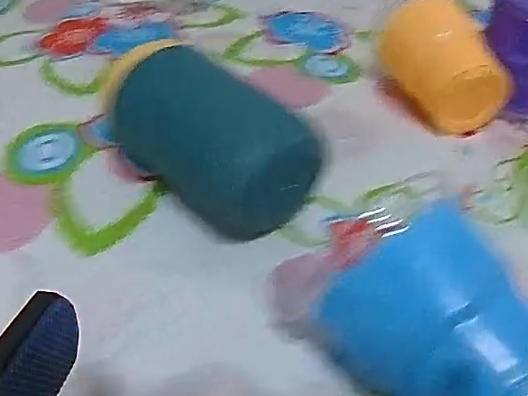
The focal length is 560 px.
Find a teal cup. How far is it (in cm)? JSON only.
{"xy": [212, 153], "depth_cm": 23.5}
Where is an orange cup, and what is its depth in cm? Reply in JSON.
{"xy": [446, 70], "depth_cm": 32.1}
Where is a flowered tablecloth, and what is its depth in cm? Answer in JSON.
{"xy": [208, 374], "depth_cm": 19.2}
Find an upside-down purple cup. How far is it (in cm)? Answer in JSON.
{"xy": [524, 46], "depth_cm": 34.3}
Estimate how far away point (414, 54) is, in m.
0.337
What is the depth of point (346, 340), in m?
0.175
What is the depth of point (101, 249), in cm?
23.6
